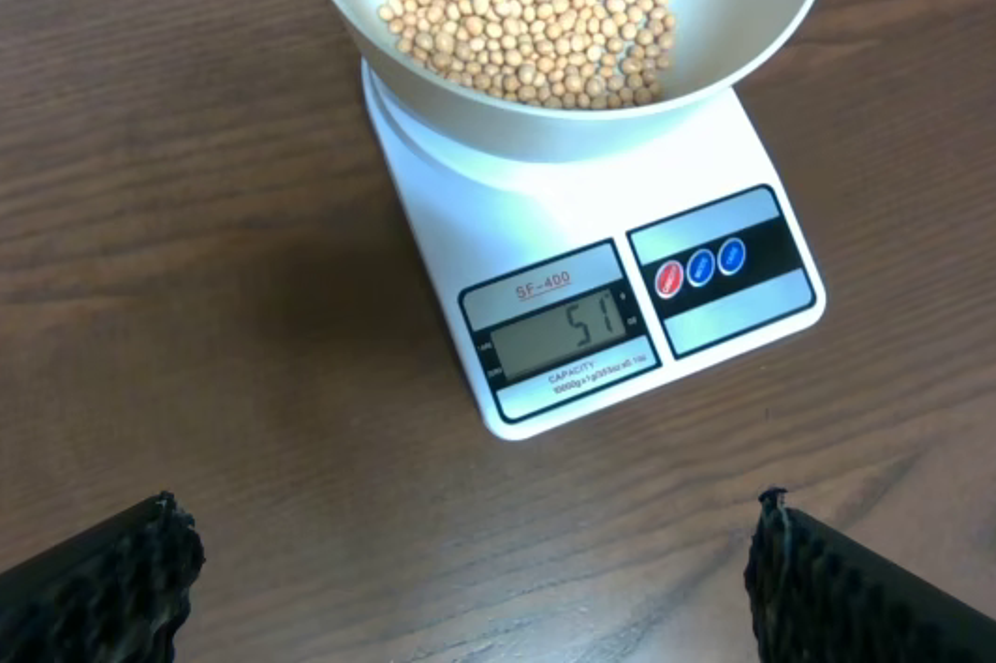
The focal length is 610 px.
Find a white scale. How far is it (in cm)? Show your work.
Pixel: (620, 263)
Endpoints: (425, 259), (756, 132)
Size in the image = √((756 − 425)² + (259 − 132)²) = 355 px
Actual size ≈ 15.1 cm
Depth = focal length × actual size ÷ size in the image = 610 × 15.1 ÷ 355 = 25.9 cm
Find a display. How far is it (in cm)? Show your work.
Pixel: (571, 328)
Endpoints: (498, 357), (619, 312)
Size in the image = √((619 − 498)² + (357 − 312)²) = 129 px
Actual size ≈ 5.2 cm
Depth = focal length × actual size ÷ size in the image = 610 × 5.2 ÷ 129 = 24.6 cm
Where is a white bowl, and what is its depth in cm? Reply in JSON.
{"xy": [738, 23], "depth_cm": 21.3}
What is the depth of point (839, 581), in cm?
7.8
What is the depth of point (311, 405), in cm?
24.5
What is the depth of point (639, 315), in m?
0.243
